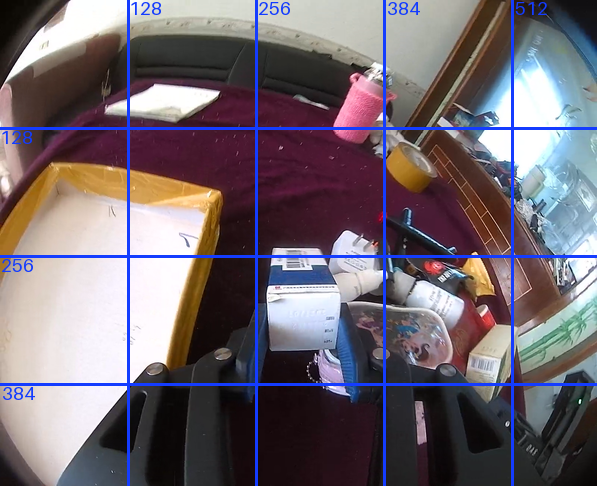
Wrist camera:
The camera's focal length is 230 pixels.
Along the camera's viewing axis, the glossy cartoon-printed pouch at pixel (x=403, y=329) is 0.151 meters out.
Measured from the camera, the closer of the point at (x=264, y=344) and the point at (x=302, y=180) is the point at (x=264, y=344).
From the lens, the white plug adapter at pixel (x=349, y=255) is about 0.208 meters away.
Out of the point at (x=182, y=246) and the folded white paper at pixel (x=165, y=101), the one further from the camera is the folded white paper at pixel (x=165, y=101).
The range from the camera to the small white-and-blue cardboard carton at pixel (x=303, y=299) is 0.105 meters.
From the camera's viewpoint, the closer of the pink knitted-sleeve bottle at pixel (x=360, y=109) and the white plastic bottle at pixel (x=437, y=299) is the white plastic bottle.
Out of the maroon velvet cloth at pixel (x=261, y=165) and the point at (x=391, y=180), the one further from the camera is the point at (x=391, y=180).
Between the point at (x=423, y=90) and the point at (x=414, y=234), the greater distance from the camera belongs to the point at (x=423, y=90).
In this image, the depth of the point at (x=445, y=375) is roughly 0.060 meters.
